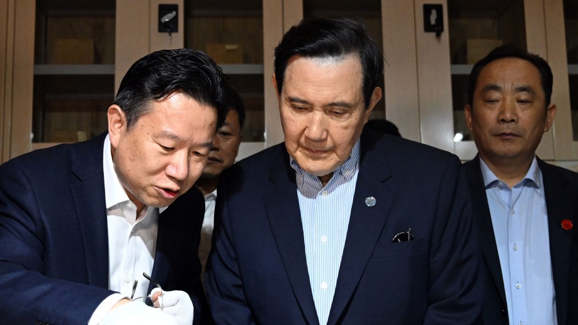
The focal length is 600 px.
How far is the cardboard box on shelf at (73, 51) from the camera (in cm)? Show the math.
Edges: (53, 51), (94, 51)
Actual size ≈ 18.4 cm
Size in pixels = 94 − 53 = 41 px
Depth = focal length × actual size / size in pixels = 600 × 18.4 / 41 = 269.3 cm
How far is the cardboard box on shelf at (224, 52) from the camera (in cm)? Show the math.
Edges: (206, 53), (242, 53)
Actual size ≈ 16.3 cm
Size in pixels = 242 − 206 = 36 px
Depth = focal length × actual size / size in pixels = 600 × 16.3 / 36 = 271.7 cm
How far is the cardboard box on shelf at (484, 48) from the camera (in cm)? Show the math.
Edges: (466, 44), (502, 43)
Actual size ≈ 16.7 cm
Size in pixels = √((502 − 466)² + (44 − 43)²) = 36 px
Depth = focal length × actual size / size in pixels = 600 × 16.7 / 36 = 278.3 cm
